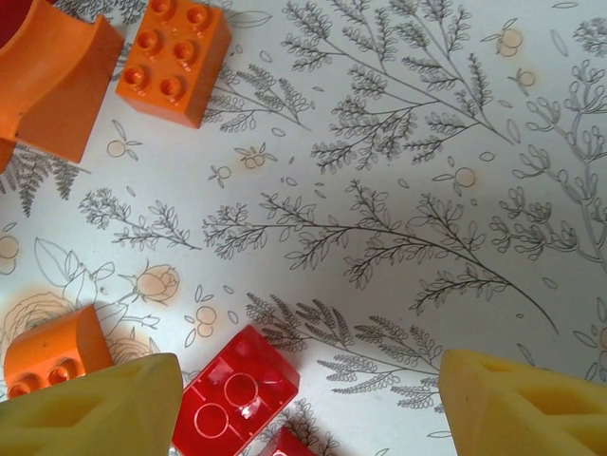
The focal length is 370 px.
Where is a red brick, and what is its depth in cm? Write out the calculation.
Pixel: (237, 399)
Edges: (200, 373), (260, 432)
Size in pixels = √((260 - 200)² + (432 - 373)²) = 84 px
Actual size ≈ 3.2 cm
Distance = focal length · actual size / size in pixels = 370 · 3.2 / 84 = 14.1 cm
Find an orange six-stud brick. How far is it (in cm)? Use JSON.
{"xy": [174, 60], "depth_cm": 15.4}
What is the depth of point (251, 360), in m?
0.140
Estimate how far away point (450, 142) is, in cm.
16.7
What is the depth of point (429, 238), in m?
0.164
